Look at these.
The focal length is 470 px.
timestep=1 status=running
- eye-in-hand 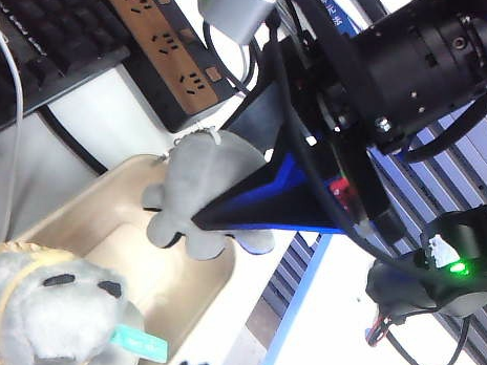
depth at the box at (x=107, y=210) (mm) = 340
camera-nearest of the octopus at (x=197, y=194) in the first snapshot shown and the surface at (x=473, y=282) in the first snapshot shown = octopus at (x=197, y=194) in the first snapshot shown
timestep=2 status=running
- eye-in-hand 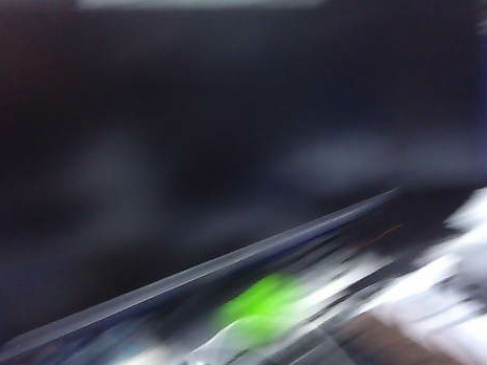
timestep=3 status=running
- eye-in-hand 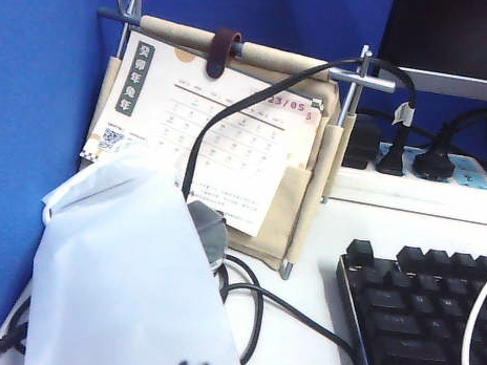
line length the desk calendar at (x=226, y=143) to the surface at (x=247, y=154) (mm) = 19
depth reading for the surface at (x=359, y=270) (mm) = 339
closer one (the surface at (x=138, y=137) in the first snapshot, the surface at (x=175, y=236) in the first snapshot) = surface at (x=175, y=236) in the first snapshot
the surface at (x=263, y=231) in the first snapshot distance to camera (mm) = 254
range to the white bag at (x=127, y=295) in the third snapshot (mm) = 241
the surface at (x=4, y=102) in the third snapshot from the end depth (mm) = 297
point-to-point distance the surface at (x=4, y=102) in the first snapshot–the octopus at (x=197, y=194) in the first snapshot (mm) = 145
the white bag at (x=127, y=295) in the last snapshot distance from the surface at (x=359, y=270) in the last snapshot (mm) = 172
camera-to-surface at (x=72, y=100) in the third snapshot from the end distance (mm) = 367
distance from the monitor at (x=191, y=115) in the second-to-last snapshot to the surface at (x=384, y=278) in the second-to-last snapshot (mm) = 450
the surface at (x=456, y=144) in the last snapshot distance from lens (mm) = 567
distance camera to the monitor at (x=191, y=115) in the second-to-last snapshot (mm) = 549
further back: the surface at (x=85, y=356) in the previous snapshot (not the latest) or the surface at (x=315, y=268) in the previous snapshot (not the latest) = surface at (x=315, y=268) in the previous snapshot (not the latest)
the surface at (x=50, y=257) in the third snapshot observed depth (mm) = 272
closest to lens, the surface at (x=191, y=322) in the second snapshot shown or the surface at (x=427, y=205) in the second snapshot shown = surface at (x=191, y=322) in the second snapshot shown
